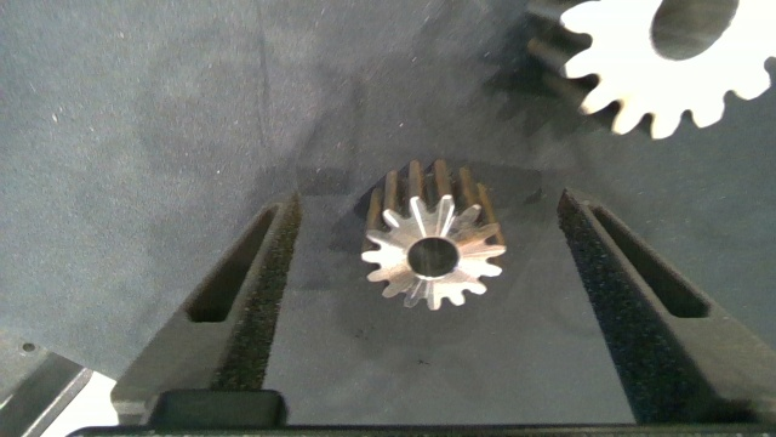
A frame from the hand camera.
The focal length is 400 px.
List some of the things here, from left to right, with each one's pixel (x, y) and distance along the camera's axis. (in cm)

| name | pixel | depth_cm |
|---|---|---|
| small metal gear | [433, 236] | 11.0 |
| large metal gear | [737, 38] | 8.0 |

